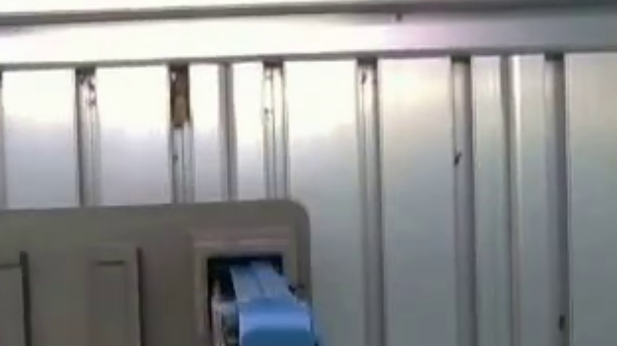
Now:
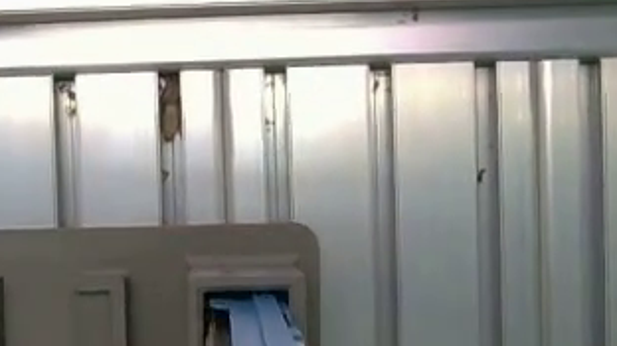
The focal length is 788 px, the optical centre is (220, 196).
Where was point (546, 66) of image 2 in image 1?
[515, 60]
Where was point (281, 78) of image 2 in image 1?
[279, 71]
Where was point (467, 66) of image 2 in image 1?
[445, 60]
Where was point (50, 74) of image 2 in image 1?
[72, 68]
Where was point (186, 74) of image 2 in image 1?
[195, 68]
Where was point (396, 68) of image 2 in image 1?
[382, 62]
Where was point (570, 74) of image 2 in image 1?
[537, 67]
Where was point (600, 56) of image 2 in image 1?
[564, 52]
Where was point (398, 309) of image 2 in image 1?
[384, 278]
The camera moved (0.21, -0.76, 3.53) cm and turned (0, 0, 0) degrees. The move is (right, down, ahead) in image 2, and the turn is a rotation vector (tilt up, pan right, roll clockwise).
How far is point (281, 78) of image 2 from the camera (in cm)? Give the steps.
Same point in image 1: (279, 71)
Lens distortion: small
With the camera's turn undone = (279, 71) rotated by (0, 0, 0) degrees = (279, 71)
Disparity in y = 71 - 78 = -7 px, too small to triangulate
Depth by eye ~ 29.9 cm
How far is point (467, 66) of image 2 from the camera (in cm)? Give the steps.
Same point in image 1: (445, 60)
Lens distortion: small
With the camera's turn undone = (445, 60) rotated by (0, 0, 0) degrees = (445, 60)
Disparity in x = 445 - 467 = -22 px
Pixels from centre = 445 - 220 = 225 px
Depth = (focal length * move right - pixels from centre * move ahead) / disparity = (788 * 0.21 - 225 * 3.53) / (-22) = (165.48 - 794.25) / (-22) = -628.77 / (-22) = 28.6 cm
